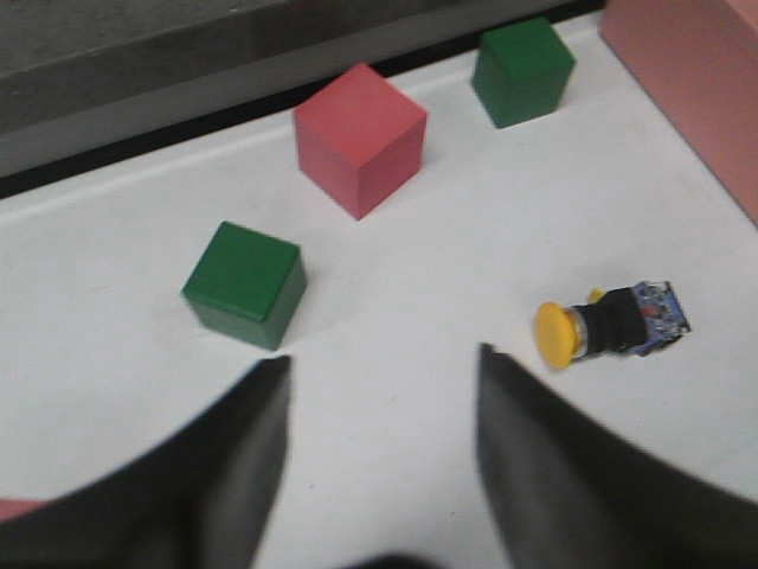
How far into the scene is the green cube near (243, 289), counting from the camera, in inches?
about 12.0 inches

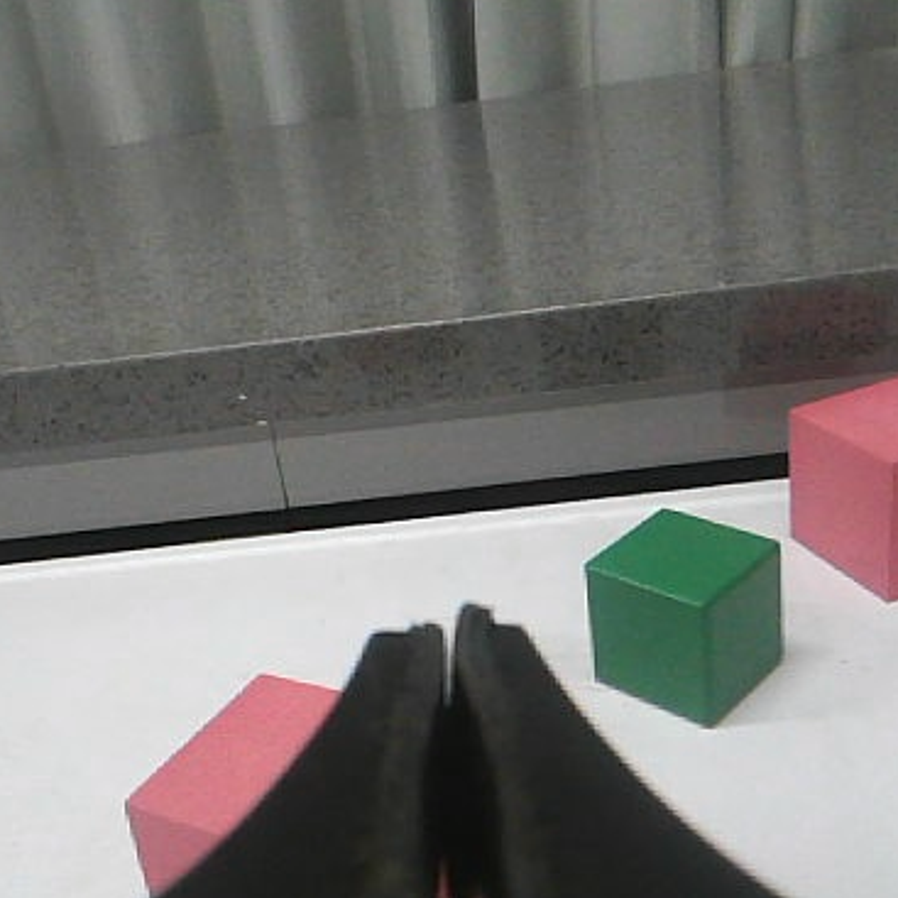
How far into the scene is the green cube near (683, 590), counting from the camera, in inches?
about 15.4 inches

